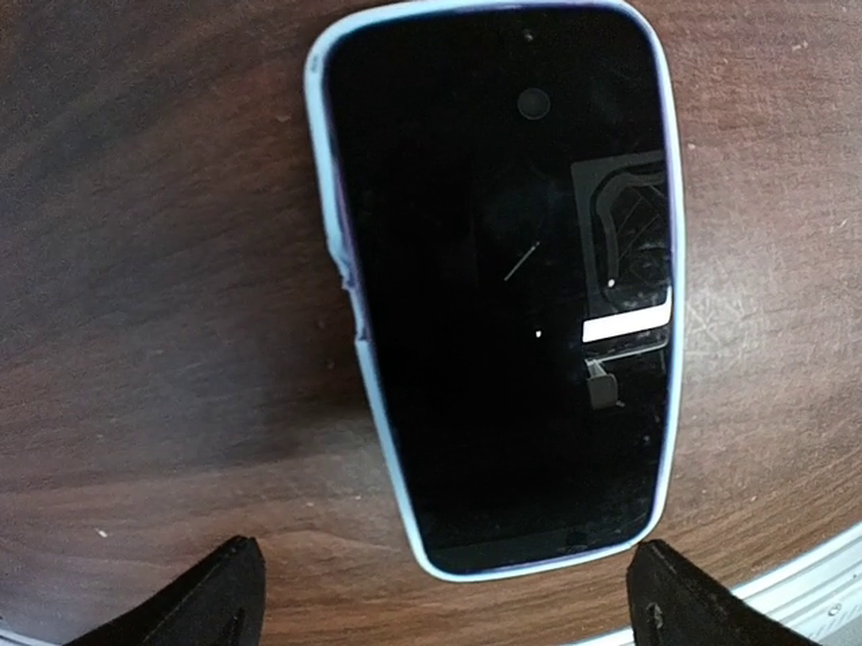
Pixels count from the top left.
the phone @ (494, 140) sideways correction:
right: 0.4 inches
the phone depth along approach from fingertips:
1.2 inches
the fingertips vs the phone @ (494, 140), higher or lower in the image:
lower
